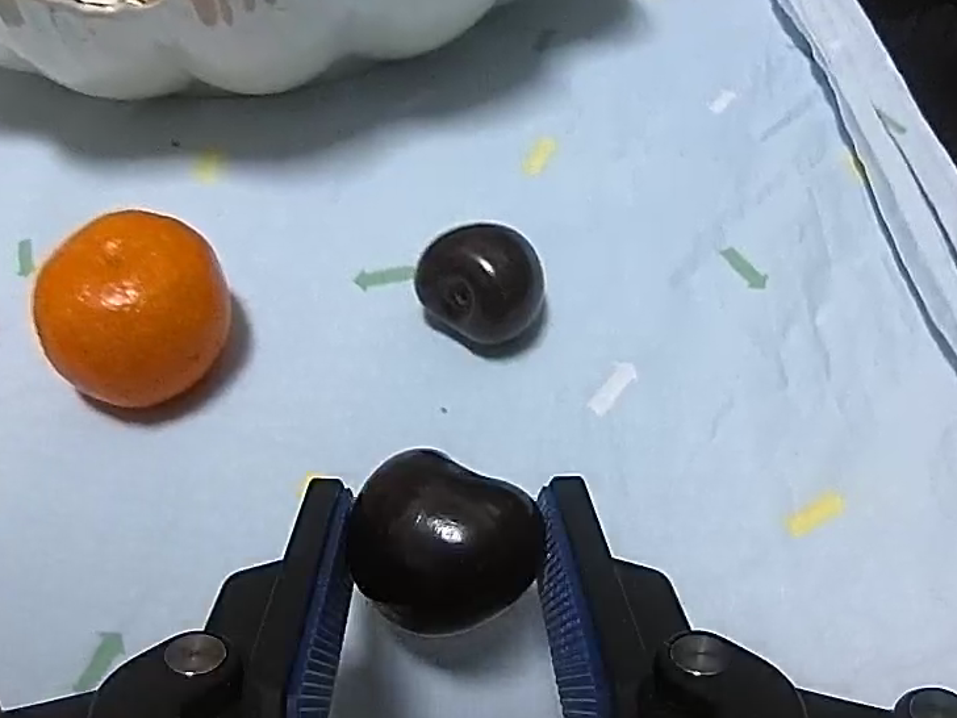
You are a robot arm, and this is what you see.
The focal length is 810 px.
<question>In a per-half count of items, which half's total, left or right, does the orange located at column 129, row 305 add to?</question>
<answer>left</answer>
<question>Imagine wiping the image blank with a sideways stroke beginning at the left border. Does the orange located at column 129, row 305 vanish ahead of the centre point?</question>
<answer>yes</answer>
